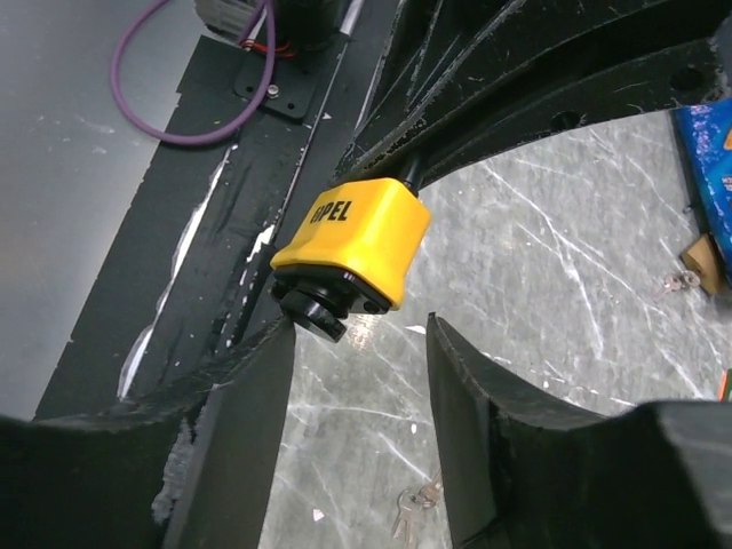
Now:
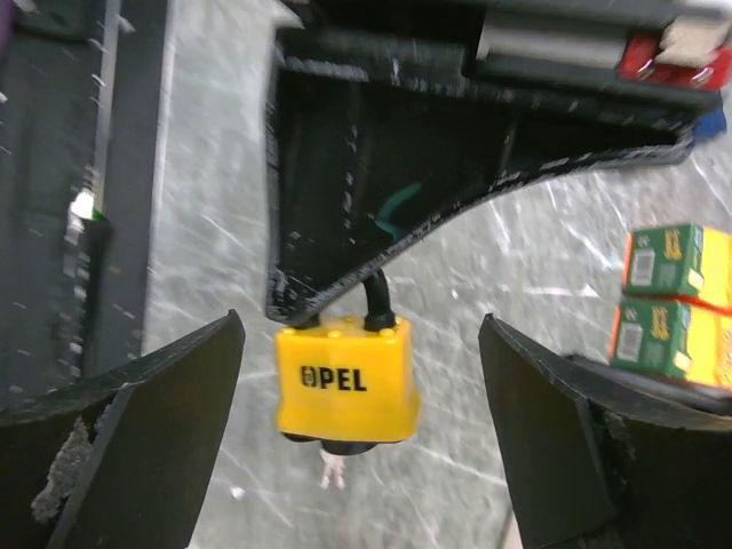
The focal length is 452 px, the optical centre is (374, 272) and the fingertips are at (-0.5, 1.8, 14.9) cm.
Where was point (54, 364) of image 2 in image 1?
[209, 352]
